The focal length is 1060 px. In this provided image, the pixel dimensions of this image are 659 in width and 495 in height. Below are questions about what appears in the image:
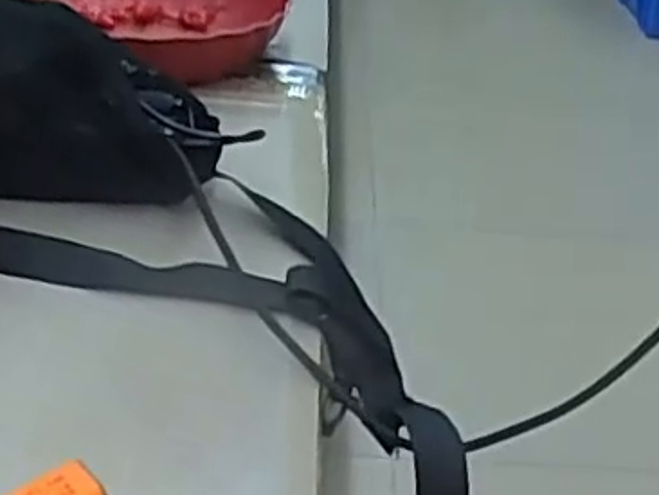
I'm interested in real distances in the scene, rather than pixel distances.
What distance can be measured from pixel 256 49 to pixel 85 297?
11.40 inches

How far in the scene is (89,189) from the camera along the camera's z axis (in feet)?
1.971

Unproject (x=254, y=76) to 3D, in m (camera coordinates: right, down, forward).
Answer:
(-0.057, -0.129, 0.787)

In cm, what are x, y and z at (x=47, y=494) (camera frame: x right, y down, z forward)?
(-10.8, 9.4, 41.3)

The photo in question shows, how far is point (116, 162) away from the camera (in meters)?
0.588

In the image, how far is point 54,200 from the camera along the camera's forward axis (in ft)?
1.993

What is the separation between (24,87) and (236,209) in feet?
0.447

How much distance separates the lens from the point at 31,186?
23.78 inches

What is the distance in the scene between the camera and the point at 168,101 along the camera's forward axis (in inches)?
23.68

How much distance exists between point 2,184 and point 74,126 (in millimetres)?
60

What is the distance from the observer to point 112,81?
1.921 feet

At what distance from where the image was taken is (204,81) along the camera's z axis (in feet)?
2.531

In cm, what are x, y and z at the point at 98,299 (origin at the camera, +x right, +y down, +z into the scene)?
(-11.8, 2.6, 54.1)

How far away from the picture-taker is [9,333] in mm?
522

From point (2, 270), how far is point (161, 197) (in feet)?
0.316

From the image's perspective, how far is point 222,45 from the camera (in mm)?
737
